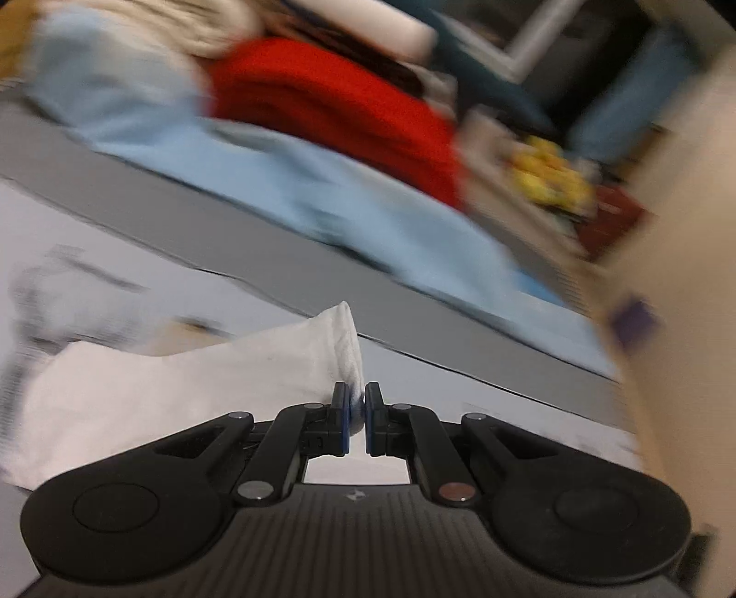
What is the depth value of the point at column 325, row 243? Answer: Around 22.1 inches
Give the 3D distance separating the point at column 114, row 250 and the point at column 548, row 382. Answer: Around 31.9 inches
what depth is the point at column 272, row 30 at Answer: Around 19.0 inches
